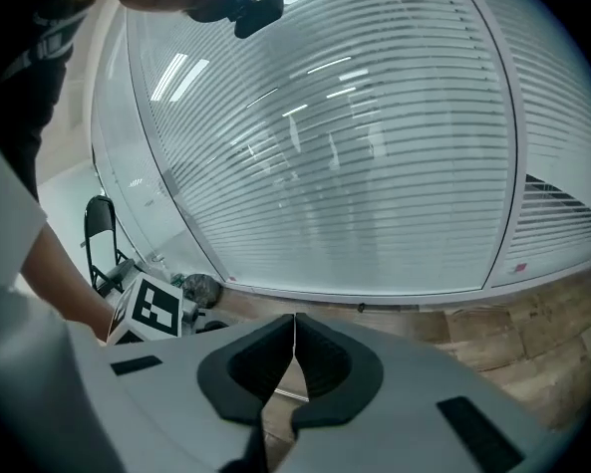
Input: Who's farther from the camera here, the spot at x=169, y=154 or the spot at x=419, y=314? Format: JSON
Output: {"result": "spot at x=169, y=154"}
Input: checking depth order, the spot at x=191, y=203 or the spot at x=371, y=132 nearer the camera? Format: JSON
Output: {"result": "spot at x=371, y=132"}
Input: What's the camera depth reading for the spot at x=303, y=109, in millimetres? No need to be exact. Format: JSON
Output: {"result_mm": 279}
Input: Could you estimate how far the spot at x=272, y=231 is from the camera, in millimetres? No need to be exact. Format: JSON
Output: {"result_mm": 497}
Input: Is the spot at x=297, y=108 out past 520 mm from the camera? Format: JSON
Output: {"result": false}
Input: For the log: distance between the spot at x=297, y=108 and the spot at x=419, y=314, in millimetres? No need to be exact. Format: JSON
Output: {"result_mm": 654}
